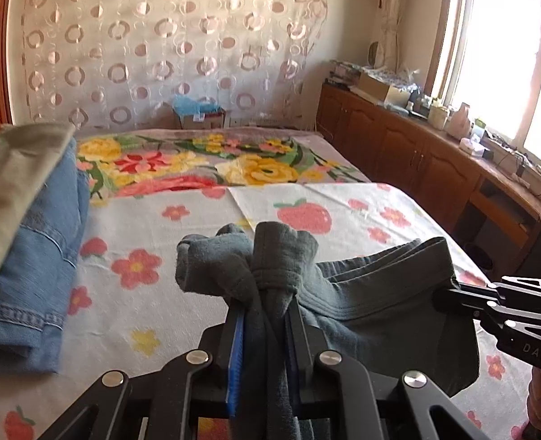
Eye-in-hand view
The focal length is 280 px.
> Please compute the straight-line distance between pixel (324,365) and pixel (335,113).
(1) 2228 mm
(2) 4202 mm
(1) 2228 mm
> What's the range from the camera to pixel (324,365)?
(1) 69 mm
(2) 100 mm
(1) 69 mm
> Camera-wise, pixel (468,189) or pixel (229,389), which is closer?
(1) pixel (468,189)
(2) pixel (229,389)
(2) pixel (229,389)
